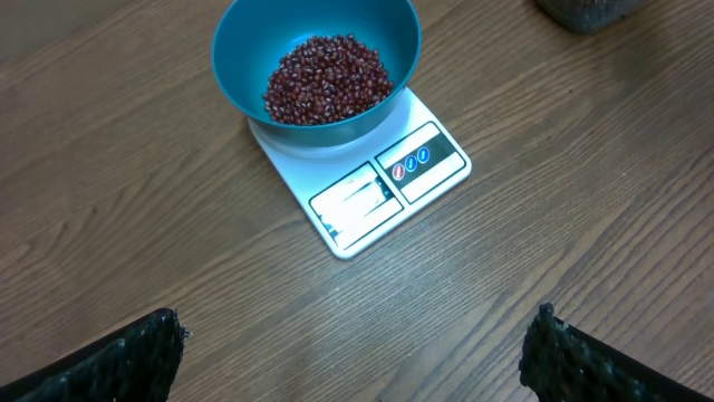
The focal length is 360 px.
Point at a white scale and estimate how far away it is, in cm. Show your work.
Pixel: (363, 183)
Endpoints: (294, 193), (425, 106)
Span in pixels = √((425 − 294)² + (193 − 106)²) = 157 px
Real span ≈ 15.0 cm
Distance = focal length × real span ÷ span in pixels = 360 × 15.0 ÷ 157 = 34.4 cm
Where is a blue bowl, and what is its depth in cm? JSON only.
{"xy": [266, 26], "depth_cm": 33.4}
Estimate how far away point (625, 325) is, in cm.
29.2
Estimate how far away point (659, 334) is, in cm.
28.8
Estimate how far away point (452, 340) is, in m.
0.296
